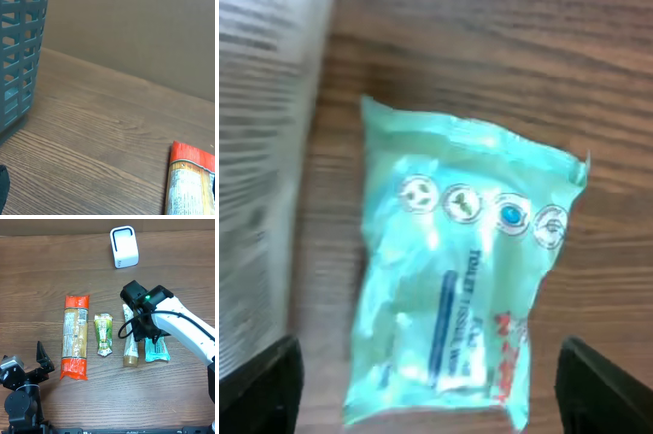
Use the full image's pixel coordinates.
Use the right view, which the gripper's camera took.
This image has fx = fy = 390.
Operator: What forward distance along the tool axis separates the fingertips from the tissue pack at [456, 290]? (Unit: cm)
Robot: 3.8cm
